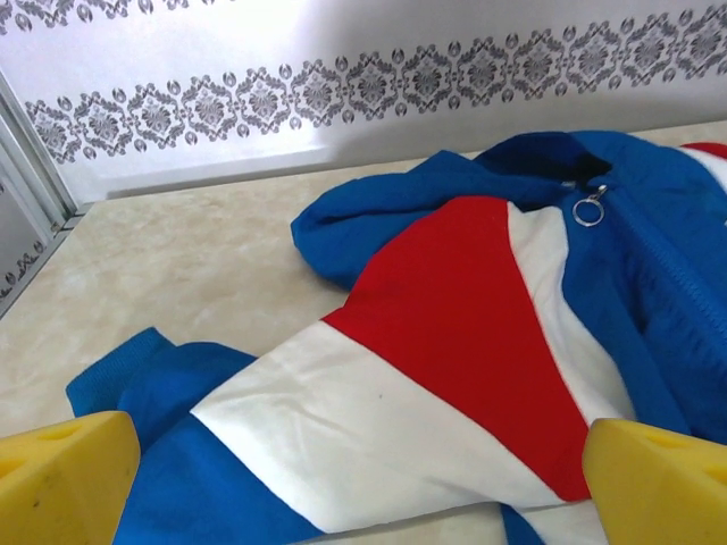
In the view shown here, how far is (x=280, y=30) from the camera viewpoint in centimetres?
44.4

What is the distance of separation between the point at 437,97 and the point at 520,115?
0.330 ft

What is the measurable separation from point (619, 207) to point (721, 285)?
8.4 cm

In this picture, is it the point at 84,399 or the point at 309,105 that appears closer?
the point at 84,399

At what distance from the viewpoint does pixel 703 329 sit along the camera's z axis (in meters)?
0.22

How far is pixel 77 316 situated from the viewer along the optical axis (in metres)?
0.35

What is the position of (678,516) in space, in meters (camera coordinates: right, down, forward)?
(0.050, 0.037, 0.068)

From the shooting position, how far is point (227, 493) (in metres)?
0.20

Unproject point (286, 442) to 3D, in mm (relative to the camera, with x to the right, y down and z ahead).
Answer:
(-32, 77, 207)

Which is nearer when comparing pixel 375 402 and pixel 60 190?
pixel 375 402

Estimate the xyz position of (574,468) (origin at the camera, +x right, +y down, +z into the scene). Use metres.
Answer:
(0.091, 0.080, 0.184)

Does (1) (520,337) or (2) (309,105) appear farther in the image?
(2) (309,105)

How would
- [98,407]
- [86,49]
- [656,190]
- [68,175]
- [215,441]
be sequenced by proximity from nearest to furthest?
[215,441] → [98,407] → [656,190] → [86,49] → [68,175]

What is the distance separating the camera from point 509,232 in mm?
287

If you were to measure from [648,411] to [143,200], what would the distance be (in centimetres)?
50.2

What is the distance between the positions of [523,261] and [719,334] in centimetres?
9.9

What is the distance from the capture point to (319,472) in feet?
0.67

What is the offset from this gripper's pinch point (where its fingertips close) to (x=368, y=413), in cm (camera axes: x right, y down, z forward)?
(0.5, 3.3, 12.5)

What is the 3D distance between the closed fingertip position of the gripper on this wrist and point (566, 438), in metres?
0.14

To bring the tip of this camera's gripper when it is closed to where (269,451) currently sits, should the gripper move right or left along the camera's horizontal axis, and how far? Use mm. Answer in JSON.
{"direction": "left", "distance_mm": 40}

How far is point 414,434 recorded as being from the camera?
20.5 cm

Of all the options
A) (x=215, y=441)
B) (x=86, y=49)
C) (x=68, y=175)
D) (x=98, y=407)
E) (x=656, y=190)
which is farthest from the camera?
(x=68, y=175)

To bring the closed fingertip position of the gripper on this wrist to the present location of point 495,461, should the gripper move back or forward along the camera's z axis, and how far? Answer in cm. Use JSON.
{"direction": "forward", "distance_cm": 9.5}

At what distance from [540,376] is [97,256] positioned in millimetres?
402

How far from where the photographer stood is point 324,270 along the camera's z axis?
0.33 metres

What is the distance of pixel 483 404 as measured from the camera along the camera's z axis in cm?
20.6

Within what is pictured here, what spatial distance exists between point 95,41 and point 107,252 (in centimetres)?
21.3
